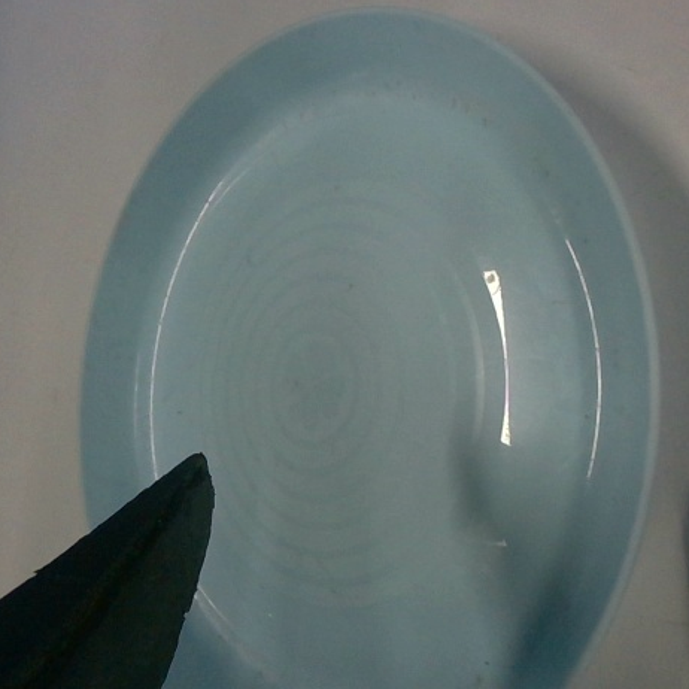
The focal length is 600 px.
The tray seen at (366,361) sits 55 mm from the gripper's fingertips.
